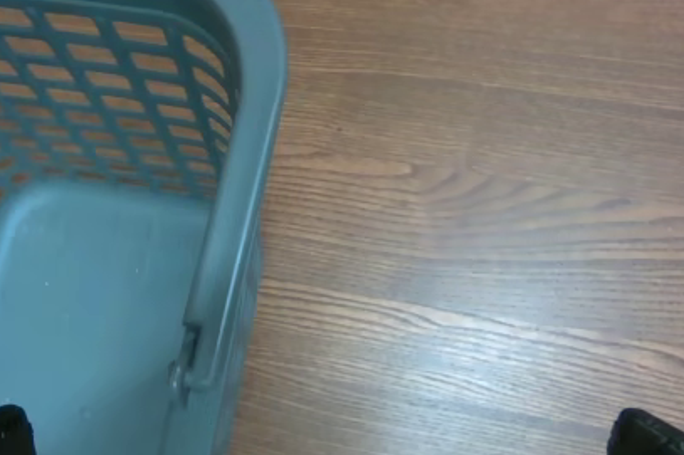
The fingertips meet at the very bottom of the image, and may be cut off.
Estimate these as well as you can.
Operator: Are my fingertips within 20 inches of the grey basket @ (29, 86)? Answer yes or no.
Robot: yes
